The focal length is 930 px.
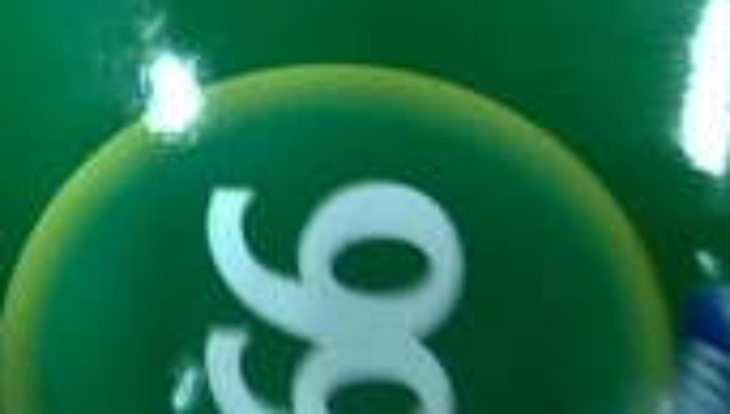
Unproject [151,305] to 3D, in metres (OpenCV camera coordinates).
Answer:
(-0.017, 0.008, 0.072)

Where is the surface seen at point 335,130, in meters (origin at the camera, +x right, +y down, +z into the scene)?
(-0.002, -0.006, 0.070)

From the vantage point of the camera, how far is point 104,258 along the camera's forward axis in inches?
2.79

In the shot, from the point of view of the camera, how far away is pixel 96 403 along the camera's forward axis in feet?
0.242

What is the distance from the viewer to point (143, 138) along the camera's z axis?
69 millimetres

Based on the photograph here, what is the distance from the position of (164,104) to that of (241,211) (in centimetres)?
1.0

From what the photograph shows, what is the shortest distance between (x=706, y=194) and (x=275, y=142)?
3.4 cm

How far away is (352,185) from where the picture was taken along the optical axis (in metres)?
0.071

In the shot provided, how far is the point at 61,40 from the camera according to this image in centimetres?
6.7

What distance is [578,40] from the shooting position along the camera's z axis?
0.072 m

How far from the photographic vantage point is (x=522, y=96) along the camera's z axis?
0.072m

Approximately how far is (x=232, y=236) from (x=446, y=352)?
0.063 feet

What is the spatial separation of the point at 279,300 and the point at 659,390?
3.2 centimetres

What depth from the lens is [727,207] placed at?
0.255 feet

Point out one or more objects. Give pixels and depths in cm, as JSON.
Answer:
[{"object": "green carton", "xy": [360, 258], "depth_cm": 7.3}]
